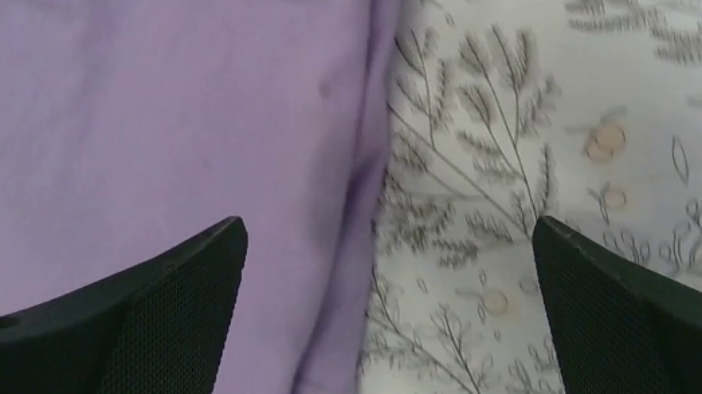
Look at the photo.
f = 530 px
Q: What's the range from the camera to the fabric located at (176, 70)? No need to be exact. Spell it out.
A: Nine inches
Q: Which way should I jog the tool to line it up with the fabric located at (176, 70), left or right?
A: Left
